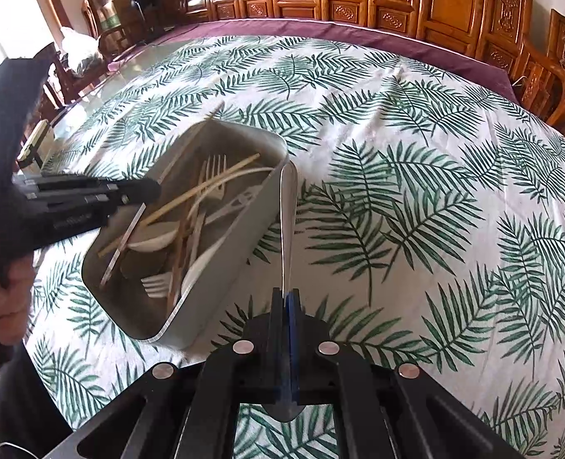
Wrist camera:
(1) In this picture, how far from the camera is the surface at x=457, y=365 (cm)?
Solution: 15.3
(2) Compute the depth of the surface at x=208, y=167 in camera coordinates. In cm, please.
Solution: 27.1
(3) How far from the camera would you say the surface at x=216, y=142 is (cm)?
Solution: 26.5
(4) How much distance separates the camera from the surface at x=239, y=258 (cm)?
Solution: 20.6
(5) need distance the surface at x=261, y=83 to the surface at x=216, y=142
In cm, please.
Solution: 18.7
